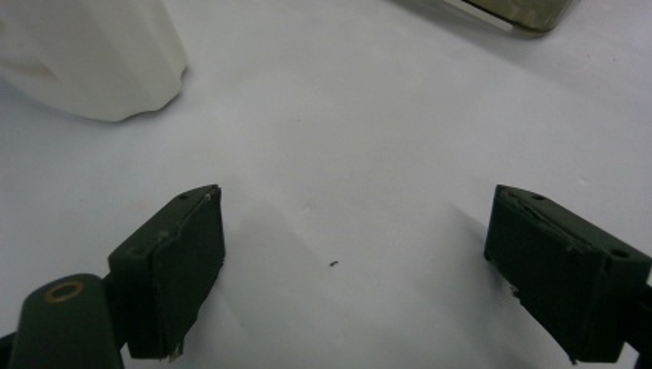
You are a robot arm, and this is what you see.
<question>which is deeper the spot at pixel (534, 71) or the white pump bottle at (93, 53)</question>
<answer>The spot at pixel (534, 71)</answer>
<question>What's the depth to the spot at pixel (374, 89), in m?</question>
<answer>~0.134 m</answer>
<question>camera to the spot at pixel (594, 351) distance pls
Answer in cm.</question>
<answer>~6.1 cm</answer>
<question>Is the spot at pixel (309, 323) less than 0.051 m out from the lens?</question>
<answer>No</answer>
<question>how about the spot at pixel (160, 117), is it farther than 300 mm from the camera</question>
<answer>No</answer>
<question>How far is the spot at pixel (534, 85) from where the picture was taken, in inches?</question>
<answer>~5.3 in</answer>
